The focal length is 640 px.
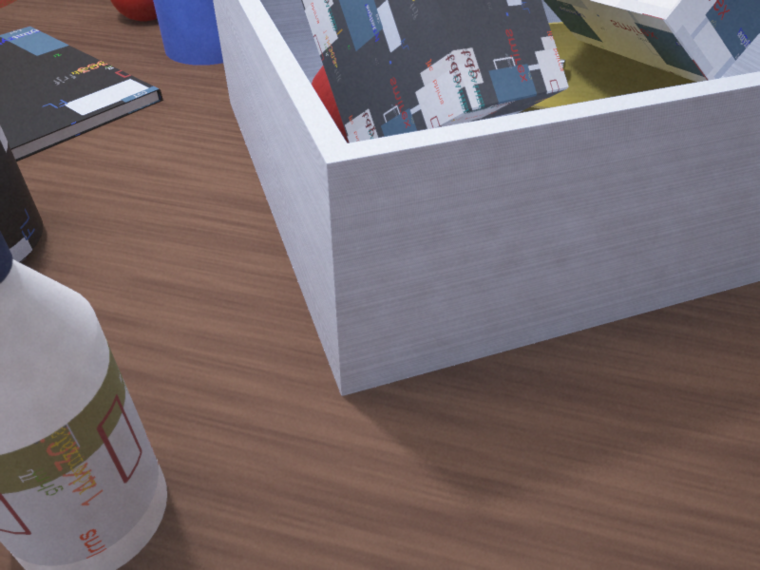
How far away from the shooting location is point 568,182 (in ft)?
0.807

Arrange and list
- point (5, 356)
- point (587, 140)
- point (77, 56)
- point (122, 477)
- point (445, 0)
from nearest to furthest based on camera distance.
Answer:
point (5, 356) → point (122, 477) → point (587, 140) → point (445, 0) → point (77, 56)

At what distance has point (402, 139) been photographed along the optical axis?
0.707 feet

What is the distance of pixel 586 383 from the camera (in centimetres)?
29.0

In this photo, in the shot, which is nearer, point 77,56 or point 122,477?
point 122,477

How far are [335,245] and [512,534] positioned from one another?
12.6 centimetres

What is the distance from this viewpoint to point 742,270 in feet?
1.080

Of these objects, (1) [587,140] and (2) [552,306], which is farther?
(2) [552,306]

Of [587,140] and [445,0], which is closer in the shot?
[587,140]

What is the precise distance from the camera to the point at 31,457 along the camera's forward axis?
17.6 cm

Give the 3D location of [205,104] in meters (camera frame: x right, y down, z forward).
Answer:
(-0.135, -0.140, 0.493)

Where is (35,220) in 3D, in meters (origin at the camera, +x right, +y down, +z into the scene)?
(-0.192, -0.036, 0.355)

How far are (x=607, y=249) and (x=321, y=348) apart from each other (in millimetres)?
139

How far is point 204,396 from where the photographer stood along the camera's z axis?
0.285m

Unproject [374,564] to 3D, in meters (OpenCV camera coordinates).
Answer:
(-0.002, 0.101, 0.229)

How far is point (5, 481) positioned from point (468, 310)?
0.179 meters

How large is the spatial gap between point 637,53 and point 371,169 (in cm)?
27.4

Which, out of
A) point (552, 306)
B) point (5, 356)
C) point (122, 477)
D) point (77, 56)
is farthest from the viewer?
point (77, 56)

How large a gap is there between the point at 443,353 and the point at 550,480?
71 millimetres

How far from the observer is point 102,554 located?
21.8cm

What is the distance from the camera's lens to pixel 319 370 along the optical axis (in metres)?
0.296

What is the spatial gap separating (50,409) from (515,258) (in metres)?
0.178

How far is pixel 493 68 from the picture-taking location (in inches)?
10.87
